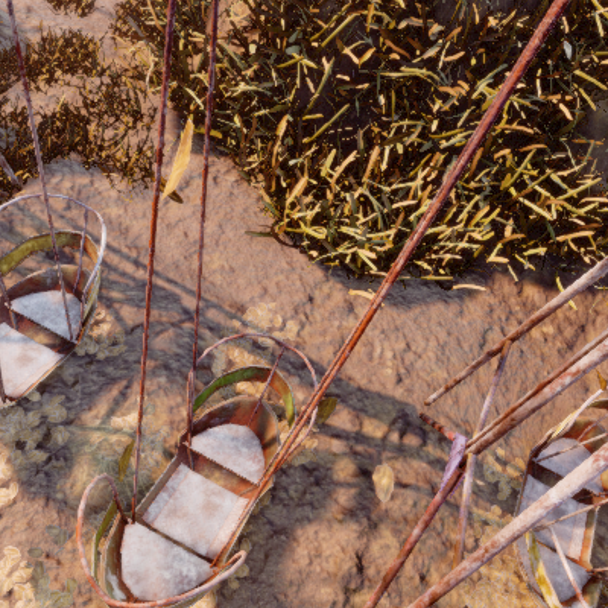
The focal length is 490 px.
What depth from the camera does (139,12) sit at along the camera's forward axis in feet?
31.6

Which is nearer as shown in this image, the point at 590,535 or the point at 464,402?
the point at 590,535

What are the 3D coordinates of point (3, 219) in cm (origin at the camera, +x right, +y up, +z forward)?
(-377, 104, 638)

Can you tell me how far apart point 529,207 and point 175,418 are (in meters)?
6.00

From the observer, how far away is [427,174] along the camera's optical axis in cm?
766

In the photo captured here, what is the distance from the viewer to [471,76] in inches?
277

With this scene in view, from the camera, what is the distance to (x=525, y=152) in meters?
7.72

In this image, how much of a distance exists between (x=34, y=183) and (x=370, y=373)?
5184 millimetres

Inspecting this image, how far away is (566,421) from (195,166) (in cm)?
632

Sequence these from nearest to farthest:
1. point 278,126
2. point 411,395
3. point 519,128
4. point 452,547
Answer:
point 452,547, point 411,395, point 519,128, point 278,126

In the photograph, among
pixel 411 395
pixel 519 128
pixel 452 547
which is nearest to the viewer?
pixel 452 547

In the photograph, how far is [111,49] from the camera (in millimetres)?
9708

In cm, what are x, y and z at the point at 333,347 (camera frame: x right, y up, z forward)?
(40, -59, 638)

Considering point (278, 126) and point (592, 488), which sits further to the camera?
point (278, 126)

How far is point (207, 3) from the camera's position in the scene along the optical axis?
28.9 ft

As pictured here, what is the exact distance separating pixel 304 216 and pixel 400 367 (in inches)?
98.6

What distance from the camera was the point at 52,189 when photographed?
6.86 m

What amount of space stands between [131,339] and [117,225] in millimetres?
1843

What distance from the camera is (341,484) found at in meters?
5.35

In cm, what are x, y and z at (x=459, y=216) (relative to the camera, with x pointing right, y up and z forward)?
(232, 128, 718)

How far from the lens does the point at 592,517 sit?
531 centimetres

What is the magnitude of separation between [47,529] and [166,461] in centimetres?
122

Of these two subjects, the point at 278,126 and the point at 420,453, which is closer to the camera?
the point at 420,453
